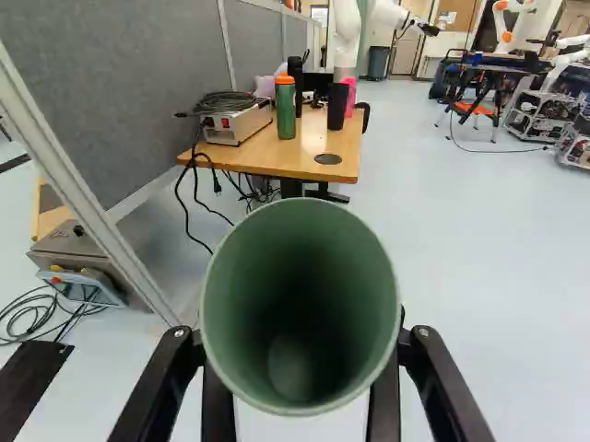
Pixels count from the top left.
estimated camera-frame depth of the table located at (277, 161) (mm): 711
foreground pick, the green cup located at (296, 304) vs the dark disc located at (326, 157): green cup
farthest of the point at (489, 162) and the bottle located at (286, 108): point at (489, 162)
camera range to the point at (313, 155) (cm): 75.5
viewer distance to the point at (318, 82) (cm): 170.2
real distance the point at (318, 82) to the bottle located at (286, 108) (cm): 116.6
